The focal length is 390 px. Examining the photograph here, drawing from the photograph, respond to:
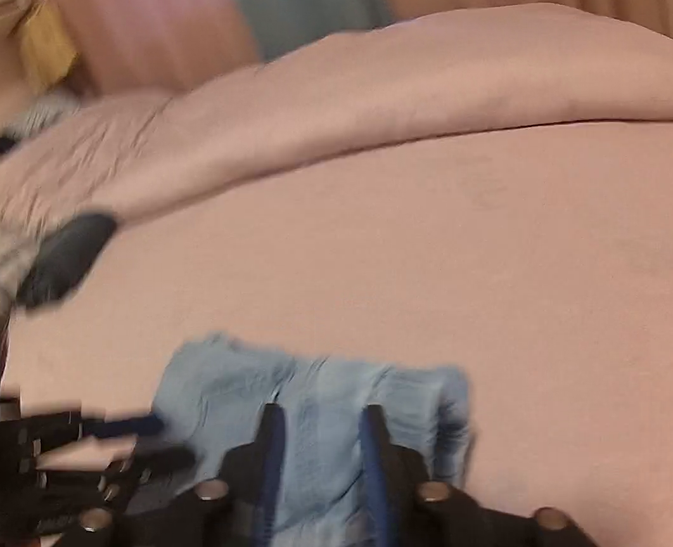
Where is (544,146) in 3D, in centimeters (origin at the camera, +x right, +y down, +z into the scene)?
(24.9, -15.9, 41.1)

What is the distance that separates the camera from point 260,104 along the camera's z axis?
0.758 meters

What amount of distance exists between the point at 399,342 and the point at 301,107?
45.6cm

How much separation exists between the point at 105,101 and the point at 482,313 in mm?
1474

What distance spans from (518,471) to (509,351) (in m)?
0.085

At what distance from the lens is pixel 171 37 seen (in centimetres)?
120.5

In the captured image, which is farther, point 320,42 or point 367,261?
point 320,42

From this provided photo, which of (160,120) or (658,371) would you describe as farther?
(160,120)

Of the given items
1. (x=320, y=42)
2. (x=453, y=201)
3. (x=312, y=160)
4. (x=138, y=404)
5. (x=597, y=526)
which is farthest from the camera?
(x=320, y=42)

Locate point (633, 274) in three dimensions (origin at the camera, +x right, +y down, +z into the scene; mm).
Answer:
(233, -7, 246)

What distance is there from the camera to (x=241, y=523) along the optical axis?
64 mm

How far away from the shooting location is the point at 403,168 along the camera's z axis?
18.78 inches

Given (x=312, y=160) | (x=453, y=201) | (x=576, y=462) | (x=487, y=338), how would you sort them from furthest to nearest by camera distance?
1. (x=312, y=160)
2. (x=453, y=201)
3. (x=487, y=338)
4. (x=576, y=462)

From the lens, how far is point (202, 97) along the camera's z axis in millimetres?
1090

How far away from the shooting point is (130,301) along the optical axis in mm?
493

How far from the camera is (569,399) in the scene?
0.200 m

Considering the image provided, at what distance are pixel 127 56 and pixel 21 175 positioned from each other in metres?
0.718

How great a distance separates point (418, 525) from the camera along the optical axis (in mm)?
65

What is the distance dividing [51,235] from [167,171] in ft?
1.116

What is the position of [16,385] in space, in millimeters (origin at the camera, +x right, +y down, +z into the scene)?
(-516, 163, 459)

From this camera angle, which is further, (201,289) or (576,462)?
(201,289)

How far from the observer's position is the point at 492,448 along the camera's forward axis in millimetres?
198

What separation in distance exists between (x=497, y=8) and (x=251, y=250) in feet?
3.259
